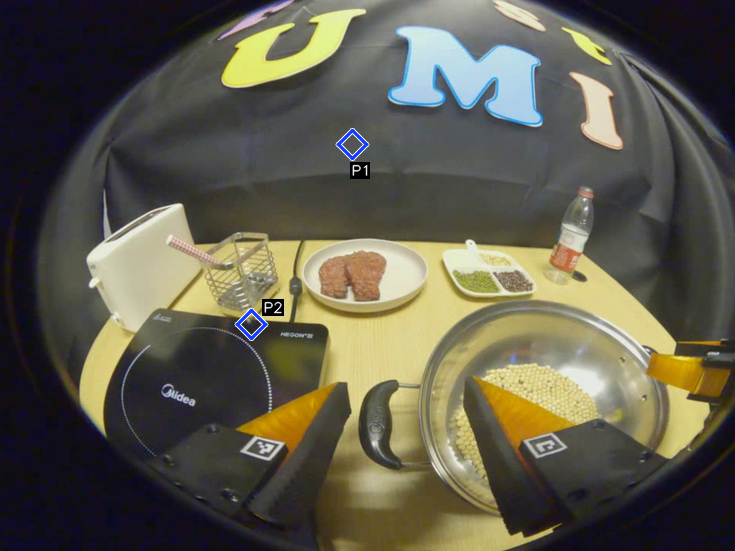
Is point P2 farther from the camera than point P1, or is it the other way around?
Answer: Point P1
